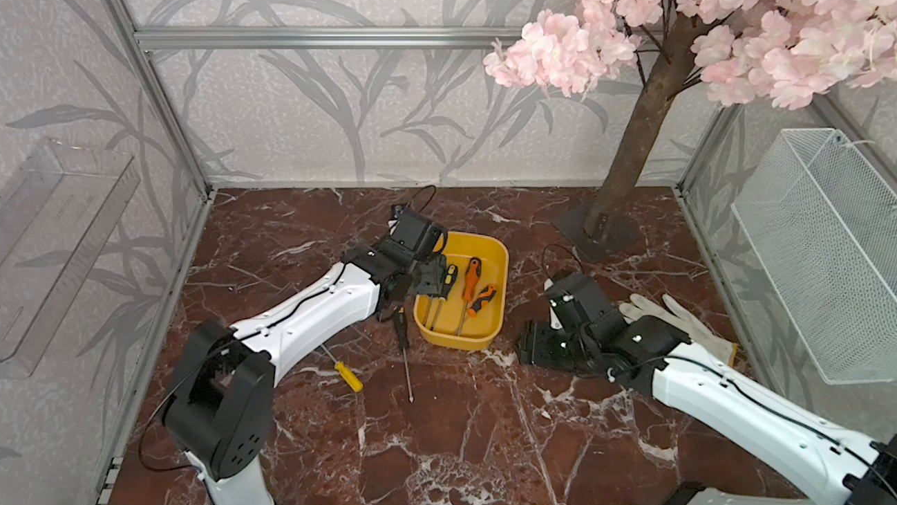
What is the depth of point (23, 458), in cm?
72.5
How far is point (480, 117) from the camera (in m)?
1.130
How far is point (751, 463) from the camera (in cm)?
49.4
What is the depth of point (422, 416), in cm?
88.1
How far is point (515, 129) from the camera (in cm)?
115.8
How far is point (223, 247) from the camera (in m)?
1.120
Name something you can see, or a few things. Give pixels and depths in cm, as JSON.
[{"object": "dark metal tree base plate", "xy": [628, 239], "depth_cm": 112.6}]
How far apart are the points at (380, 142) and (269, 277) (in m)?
0.391
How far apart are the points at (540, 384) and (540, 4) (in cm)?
69.4
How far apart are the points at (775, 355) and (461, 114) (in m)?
0.784
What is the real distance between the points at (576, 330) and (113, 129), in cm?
87.6
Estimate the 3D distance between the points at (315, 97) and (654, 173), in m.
0.826
